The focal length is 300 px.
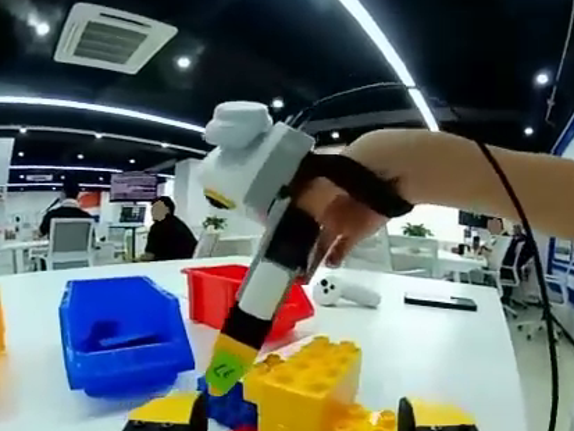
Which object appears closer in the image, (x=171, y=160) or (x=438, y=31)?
(x=438, y=31)

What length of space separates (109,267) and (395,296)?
0.889m

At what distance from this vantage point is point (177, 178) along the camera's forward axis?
18.801ft

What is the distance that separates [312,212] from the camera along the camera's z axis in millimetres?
183

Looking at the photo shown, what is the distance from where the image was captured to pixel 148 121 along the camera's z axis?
13.868ft

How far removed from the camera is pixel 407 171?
195 millimetres

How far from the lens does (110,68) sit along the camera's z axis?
2.158 meters

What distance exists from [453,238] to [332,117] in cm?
259.2

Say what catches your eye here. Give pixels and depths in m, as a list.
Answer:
- white table (441, 353): 0.307 m
- dark phone (441, 303): 0.545 m
- white controller (339, 292): 0.538 m

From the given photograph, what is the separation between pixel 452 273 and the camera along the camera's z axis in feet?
6.522

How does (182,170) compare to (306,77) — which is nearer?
(306,77)

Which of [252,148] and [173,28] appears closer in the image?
[252,148]

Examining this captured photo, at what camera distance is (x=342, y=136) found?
4.945 metres

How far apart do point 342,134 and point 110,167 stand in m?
4.826

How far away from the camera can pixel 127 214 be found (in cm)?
315.3

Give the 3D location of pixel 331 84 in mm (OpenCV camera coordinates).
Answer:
(534, -1648, 3368)

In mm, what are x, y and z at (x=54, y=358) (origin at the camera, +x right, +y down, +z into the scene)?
(-262, 143, 221)

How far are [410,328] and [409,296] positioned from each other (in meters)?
0.205
